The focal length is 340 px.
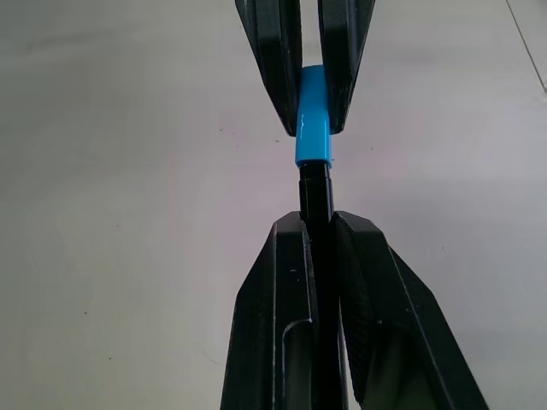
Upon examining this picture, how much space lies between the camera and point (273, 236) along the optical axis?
0.09m

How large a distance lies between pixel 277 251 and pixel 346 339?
0.02 m

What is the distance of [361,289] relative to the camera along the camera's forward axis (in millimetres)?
65

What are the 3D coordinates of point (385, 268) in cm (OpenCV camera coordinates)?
(2.3, 1.3, 6.7)

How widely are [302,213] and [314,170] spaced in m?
0.01

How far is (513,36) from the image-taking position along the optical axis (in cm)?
25.3

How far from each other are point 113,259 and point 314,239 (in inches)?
4.72

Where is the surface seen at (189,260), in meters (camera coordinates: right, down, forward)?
(-0.039, 0.028, 0.167)

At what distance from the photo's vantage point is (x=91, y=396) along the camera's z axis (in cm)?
14.0

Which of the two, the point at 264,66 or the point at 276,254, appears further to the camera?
the point at 264,66

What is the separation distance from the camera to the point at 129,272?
6.48 inches

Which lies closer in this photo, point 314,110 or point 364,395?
point 364,395

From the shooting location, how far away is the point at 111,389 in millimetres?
141

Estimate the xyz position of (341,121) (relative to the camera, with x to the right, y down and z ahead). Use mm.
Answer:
(22, -25, 103)

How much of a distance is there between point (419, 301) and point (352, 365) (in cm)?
1.9

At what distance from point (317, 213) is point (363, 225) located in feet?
0.05

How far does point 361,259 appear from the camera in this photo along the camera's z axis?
6.8 centimetres

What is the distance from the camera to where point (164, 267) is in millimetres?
165

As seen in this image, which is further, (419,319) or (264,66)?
(264,66)

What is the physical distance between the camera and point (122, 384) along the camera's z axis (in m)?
0.14
